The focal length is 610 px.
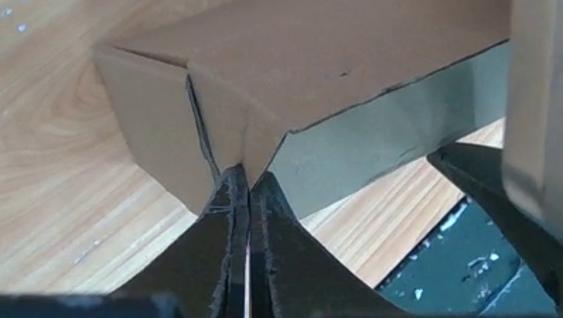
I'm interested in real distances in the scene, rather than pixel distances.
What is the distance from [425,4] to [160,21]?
0.354 feet

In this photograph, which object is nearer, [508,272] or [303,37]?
[303,37]

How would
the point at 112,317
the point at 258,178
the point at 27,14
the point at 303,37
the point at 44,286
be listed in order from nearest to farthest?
the point at 112,317, the point at 258,178, the point at 303,37, the point at 27,14, the point at 44,286

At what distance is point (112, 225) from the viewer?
0.25 metres

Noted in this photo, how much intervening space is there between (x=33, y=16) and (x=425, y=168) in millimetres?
204

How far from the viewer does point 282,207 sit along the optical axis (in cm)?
11.8

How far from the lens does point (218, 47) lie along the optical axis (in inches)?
7.00

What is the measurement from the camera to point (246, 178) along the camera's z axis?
13.8cm

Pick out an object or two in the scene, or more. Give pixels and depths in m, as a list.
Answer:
- box (309, 48): 0.164 m

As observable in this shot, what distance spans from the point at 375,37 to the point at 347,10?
30 millimetres

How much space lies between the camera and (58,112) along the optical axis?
22.6cm

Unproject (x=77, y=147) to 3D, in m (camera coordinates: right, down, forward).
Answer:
(-0.079, -0.004, 0.232)

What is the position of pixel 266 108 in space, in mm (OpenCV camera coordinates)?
(-4, -12, 137)

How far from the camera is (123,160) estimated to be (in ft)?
0.80

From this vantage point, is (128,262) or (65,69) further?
(128,262)

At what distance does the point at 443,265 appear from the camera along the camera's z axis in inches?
13.50

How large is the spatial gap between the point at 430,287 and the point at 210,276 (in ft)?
0.91

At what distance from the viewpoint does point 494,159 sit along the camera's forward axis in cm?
19.4
